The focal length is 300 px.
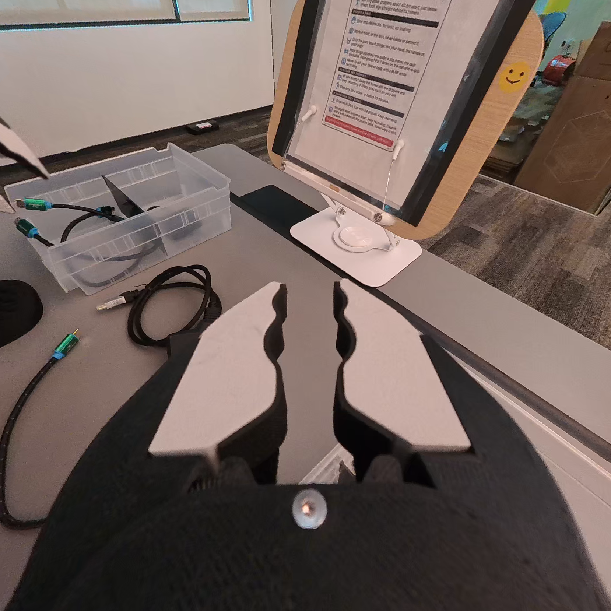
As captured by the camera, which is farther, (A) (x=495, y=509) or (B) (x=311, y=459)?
(B) (x=311, y=459)

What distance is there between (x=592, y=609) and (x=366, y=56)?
0.47 m

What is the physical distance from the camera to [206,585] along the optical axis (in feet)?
0.14

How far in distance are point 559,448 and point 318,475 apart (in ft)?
0.69

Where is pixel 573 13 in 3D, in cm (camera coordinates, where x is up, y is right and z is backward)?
(471.5, 433.6, -457.6)

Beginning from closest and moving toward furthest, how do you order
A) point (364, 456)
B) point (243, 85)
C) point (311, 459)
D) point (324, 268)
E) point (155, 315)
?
1. point (364, 456)
2. point (311, 459)
3. point (155, 315)
4. point (324, 268)
5. point (243, 85)

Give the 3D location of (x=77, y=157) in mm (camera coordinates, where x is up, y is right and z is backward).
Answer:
(1184, -1802, -2398)

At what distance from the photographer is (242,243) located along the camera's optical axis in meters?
0.56

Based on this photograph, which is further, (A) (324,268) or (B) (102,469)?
(A) (324,268)

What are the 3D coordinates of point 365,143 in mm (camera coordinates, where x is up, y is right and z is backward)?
(217, 81, -389)

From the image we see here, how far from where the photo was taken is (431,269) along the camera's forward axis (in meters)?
0.53

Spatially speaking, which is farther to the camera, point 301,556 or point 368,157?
point 368,157

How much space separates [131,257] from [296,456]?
390 mm

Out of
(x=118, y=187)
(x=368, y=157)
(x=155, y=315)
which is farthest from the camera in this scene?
(x=118, y=187)

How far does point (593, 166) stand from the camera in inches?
74.27

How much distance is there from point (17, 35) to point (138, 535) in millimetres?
3057

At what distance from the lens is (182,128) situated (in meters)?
2.87

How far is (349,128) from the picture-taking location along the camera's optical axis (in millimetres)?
400

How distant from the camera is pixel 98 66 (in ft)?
7.19

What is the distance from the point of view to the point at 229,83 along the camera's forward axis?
2887 mm

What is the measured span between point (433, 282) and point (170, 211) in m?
0.45

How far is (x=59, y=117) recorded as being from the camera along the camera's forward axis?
2200 mm

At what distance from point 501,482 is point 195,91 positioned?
3.50 metres
